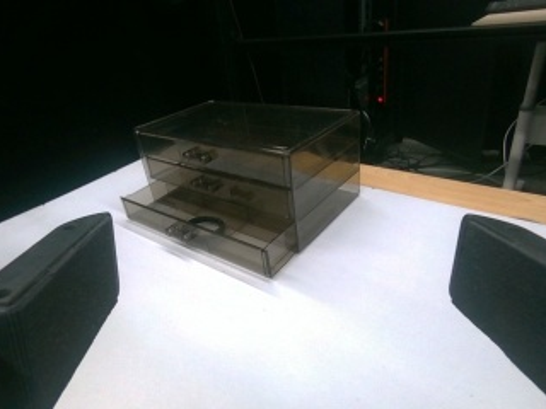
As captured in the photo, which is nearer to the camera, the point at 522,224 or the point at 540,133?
the point at 522,224

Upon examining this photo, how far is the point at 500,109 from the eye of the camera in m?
1.601

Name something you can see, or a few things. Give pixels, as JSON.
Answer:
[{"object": "smoky clear plastic drawer box", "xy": [256, 171]}, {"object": "dark ring", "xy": [207, 224]}]

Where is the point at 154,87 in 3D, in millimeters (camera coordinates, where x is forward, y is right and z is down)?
(1137, -373, -368)

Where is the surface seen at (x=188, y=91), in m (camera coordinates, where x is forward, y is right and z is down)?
(1.262, -0.293, -0.393)

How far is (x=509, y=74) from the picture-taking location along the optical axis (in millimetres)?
1543

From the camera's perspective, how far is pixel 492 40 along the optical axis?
0.965m

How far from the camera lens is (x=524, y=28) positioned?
0.910 metres

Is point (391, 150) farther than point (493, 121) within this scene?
Yes

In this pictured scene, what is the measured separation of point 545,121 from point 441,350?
1.552 metres

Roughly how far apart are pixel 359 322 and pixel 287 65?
140.9 cm

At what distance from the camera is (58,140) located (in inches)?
35.94

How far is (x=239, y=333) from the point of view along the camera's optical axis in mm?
285

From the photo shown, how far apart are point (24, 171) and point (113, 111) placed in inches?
11.57

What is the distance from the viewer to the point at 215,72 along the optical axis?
1.363 meters

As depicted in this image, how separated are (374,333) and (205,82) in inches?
48.31

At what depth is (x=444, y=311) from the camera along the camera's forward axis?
0.954 ft

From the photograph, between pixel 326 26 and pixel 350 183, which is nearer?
pixel 350 183
